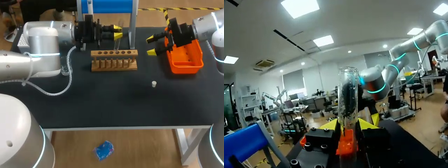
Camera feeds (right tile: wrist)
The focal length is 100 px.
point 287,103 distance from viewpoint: 80.9 inches
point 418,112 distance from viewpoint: 67.5 inches
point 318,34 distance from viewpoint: 100.9 inches
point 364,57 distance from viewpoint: 199.9 inches
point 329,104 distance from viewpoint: 135.6 inches
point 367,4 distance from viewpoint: 58.8 inches
